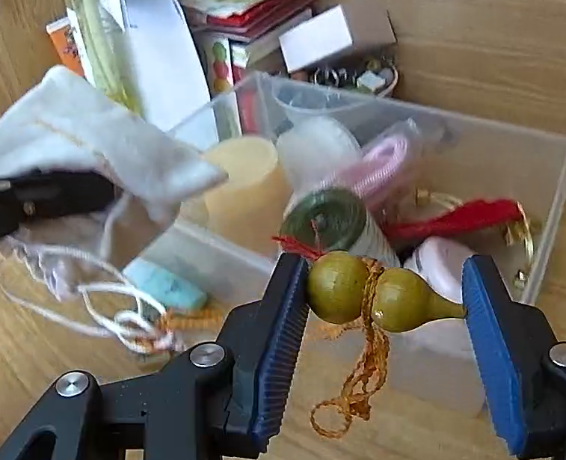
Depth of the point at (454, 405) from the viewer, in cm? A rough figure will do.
21 cm

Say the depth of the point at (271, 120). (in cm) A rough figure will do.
39 cm

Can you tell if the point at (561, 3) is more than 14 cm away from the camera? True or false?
True

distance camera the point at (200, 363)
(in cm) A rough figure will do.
8 cm

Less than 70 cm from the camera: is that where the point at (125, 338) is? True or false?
True

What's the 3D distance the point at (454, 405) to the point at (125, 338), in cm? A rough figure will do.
20 cm

